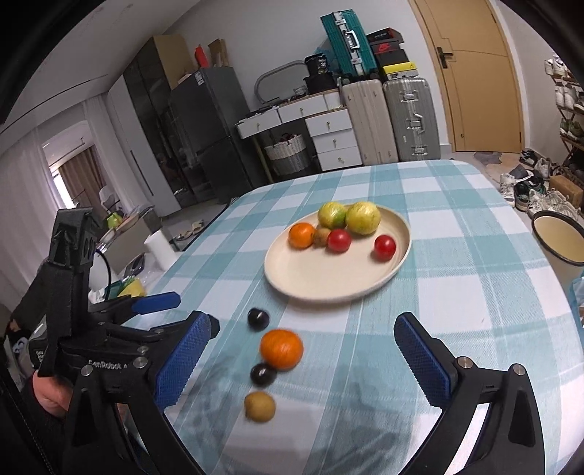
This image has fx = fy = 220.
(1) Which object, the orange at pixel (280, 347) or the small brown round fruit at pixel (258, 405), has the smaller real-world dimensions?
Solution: the small brown round fruit
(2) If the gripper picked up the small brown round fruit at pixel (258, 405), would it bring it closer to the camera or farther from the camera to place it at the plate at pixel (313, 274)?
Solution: farther
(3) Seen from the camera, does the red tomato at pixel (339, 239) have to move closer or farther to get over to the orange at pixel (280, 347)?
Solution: closer
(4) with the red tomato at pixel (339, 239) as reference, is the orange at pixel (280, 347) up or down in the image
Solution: down
